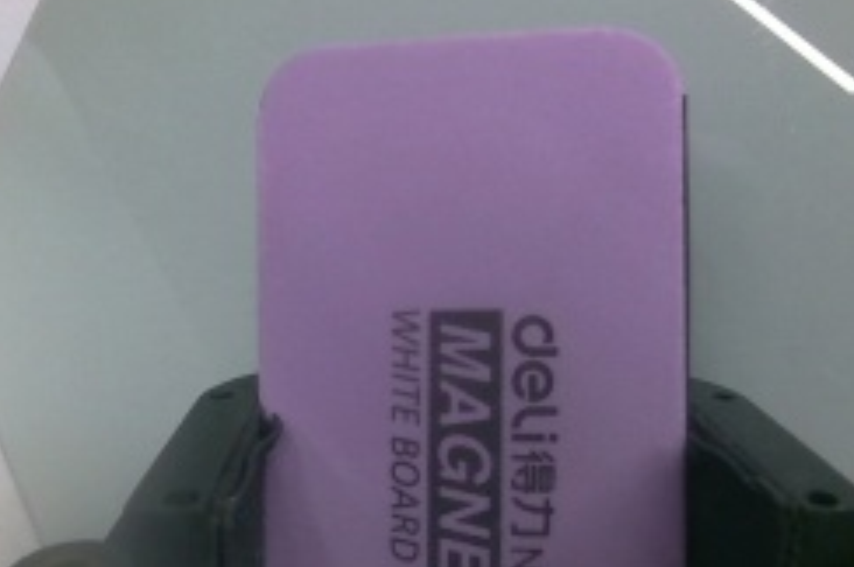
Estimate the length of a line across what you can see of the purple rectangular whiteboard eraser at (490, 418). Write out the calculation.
Actual size ≈ 4.6 cm
Opposite edges: (281, 418), (684, 418)
Size in pixels = 684 - 281 = 403 px
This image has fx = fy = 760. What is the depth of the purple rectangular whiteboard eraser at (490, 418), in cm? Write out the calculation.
Depth = focal length × actual size / size in pixels = 760 × 4.6 / 403 = 8.7 cm
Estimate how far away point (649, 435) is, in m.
0.084
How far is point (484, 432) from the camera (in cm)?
8.7
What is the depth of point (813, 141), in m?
0.108
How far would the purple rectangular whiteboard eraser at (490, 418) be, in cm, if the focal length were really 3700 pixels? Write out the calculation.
Depth = focal length × actual size / size in pixels = 3700 × 4.6 / 403 = 42.2 cm
